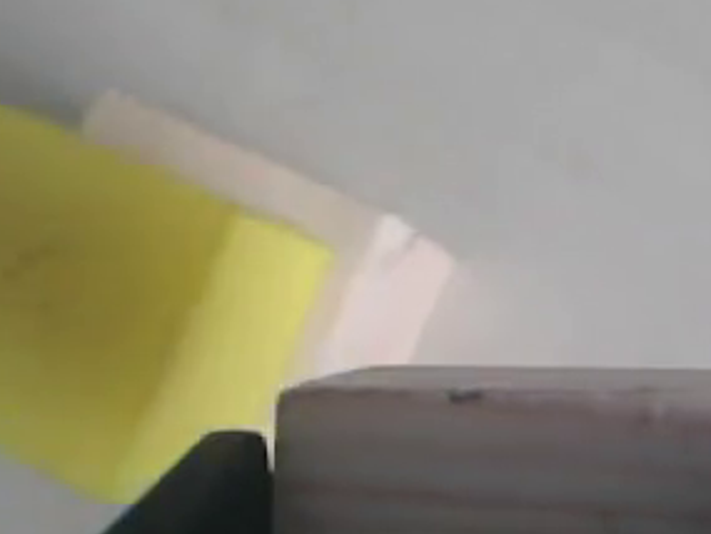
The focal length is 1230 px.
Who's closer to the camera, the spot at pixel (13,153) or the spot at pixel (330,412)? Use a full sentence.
For the spot at pixel (13,153) versus the spot at pixel (330,412), closer to the camera is the spot at pixel (330,412).
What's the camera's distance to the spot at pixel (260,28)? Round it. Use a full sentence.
The estimated depth of the spot at pixel (260,28) from the camera is 39 centimeters.
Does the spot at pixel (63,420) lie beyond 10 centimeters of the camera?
yes
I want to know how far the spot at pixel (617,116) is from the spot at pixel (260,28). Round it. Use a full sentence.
In the real scene, the spot at pixel (617,116) and the spot at pixel (260,28) are separated by 12 centimeters, point to point.
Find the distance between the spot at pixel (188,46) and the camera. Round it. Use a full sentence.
The spot at pixel (188,46) is at a depth of 39 centimeters.
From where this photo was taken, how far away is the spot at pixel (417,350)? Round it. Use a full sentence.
The distance between the lens and the spot at pixel (417,350) is 36 centimeters.
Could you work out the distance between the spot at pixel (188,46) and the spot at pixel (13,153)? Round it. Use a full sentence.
The direct distance between the spot at pixel (188,46) and the spot at pixel (13,153) works out to 16 centimeters.
